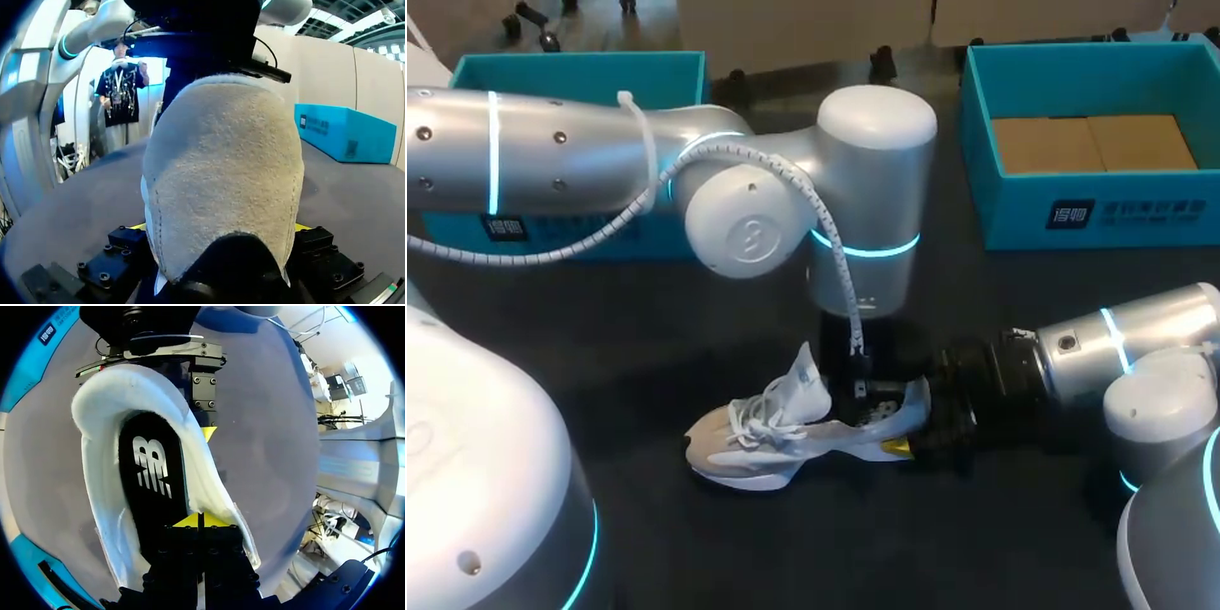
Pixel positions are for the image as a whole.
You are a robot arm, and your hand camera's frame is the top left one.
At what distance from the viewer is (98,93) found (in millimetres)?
1187

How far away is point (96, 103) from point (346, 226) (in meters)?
2.983

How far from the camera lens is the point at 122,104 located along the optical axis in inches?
50.78

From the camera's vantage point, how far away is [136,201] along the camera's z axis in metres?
0.187

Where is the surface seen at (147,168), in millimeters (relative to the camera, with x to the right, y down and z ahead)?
(-25, 7, 66)

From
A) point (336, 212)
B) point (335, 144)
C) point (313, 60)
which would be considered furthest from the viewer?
point (313, 60)

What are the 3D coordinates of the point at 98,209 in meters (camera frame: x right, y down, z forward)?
(-0.146, 0.074, 0.167)

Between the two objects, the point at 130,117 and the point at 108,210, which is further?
the point at 130,117

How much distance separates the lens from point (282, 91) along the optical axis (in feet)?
4.813

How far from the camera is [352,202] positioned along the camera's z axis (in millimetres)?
134

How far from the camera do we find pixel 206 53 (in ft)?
0.308

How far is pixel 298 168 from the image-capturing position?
2.27 inches

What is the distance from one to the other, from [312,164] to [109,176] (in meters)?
0.423

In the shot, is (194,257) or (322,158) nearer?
(194,257)

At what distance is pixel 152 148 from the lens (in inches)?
2.58

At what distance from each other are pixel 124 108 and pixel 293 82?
1.826m

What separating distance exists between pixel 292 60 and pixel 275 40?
306mm
